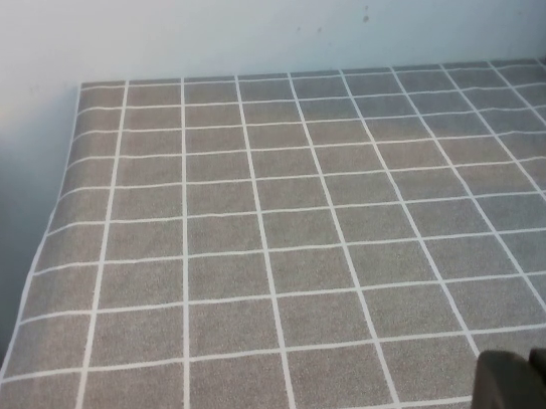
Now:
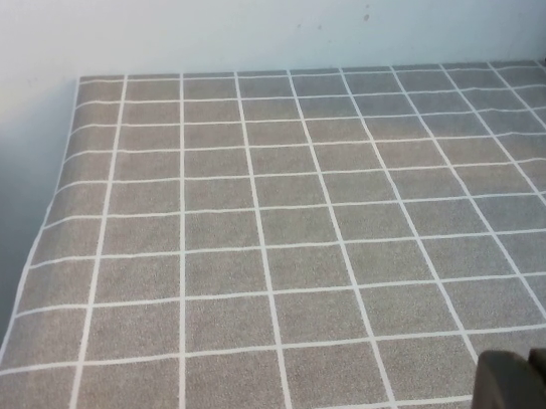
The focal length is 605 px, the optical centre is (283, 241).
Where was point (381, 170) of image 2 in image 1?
[383, 171]
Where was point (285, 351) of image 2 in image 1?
[288, 354]
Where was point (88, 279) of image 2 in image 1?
[92, 285]
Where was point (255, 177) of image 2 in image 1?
[257, 180]
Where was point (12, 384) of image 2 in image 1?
[17, 391]
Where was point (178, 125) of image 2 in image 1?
[179, 129]
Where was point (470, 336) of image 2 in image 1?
[473, 336]
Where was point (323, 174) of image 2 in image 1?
[324, 176]
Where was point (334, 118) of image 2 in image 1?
[335, 120]
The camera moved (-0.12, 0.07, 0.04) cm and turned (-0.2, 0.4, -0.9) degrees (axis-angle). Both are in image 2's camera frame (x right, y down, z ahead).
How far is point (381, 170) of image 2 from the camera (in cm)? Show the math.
In image 1: (383, 171)
Lens distortion: small
With the camera's turn undone = (383, 171) rotated by (0.2, -0.4, 0.9) degrees = (380, 170)
Shift in x = 380 − 381 = -1 px, too small to triangulate
Depth ≈ 43.5 cm
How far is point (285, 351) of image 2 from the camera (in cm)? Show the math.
In image 1: (288, 354)
Lens distortion: small
With the camera's turn undone = (288, 354) rotated by (0.2, -0.4, 0.9) degrees = (282, 352)
Shift in x = 282 − 285 = -3 px, too small to triangulate
Depth ≈ 30.8 cm
